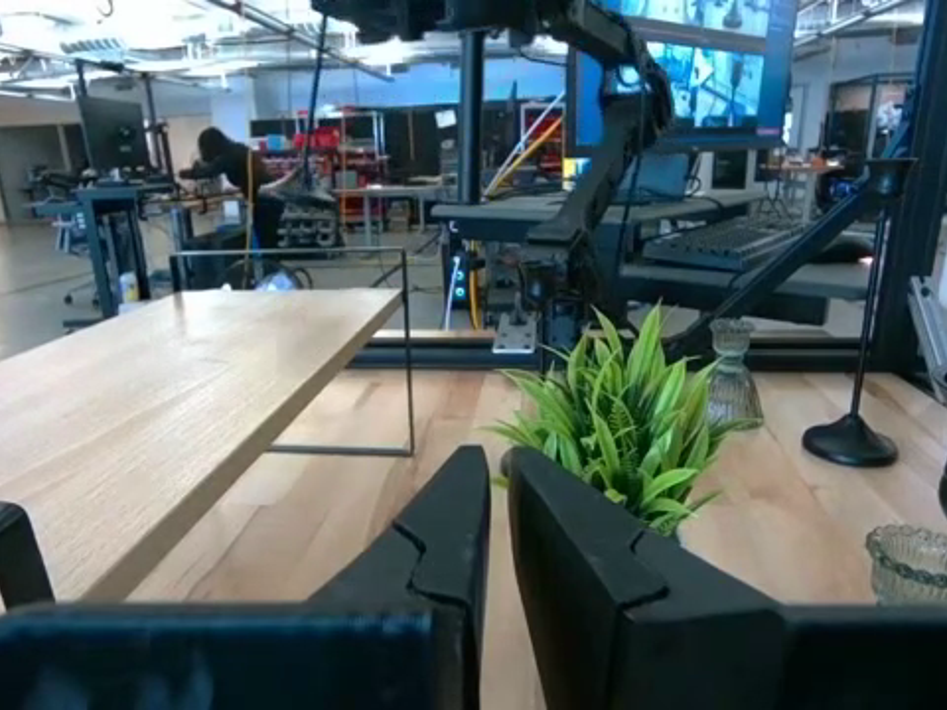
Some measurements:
(1) Say whether the plant at <616, 425> is left of the gripper.
Solution: nope
(2) What's the remaining forward stroke to the plant at <616, 425>? Reply in plain English.
Solution: 16.5cm from the fingertips.
